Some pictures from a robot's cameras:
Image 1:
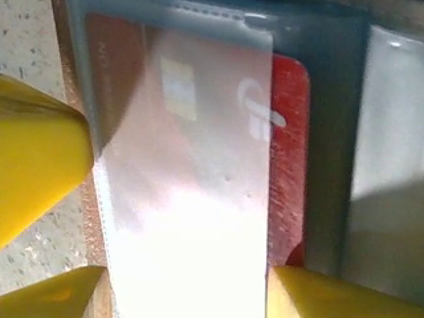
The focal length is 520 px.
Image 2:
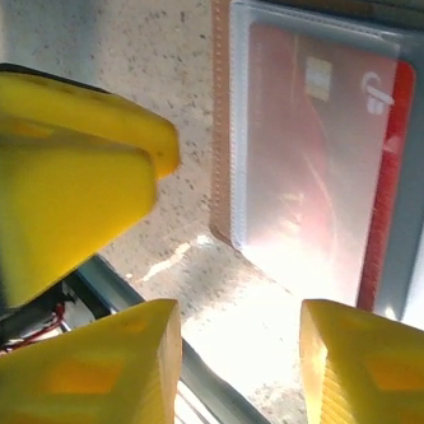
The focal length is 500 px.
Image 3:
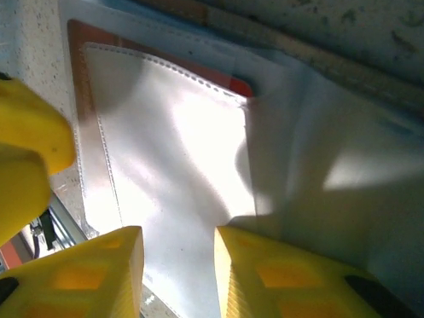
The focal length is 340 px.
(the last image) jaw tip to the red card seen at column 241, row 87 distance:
1.9 inches
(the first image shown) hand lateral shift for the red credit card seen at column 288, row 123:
right by 0.6 inches
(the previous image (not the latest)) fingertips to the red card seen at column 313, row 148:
2.5 inches
